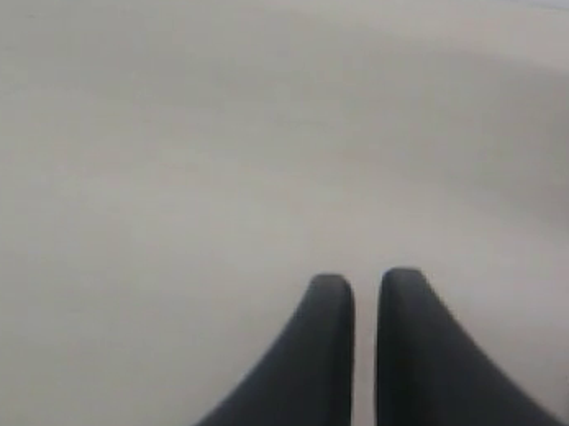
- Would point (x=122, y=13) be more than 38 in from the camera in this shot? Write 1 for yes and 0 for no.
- 0
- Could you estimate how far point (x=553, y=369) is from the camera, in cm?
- About 35.2 cm.
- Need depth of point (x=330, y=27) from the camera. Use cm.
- Roughly 59.0 cm.
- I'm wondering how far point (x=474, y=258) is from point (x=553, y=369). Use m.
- Around 0.074 m, point to point.
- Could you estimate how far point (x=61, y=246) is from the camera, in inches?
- It's about 15.4 in away.
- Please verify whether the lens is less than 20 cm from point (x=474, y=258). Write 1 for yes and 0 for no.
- 0
